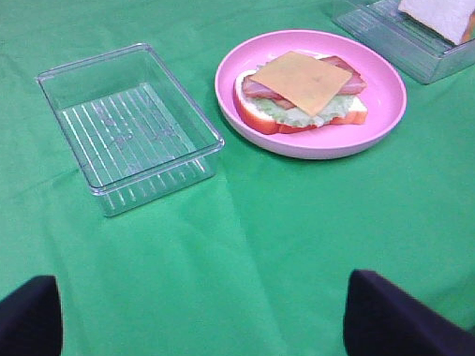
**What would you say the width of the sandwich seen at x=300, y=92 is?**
14.5 centimetres.

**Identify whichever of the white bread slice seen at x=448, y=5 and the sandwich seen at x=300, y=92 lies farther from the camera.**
The white bread slice.

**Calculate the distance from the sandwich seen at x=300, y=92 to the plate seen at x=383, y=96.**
10.8 centimetres.

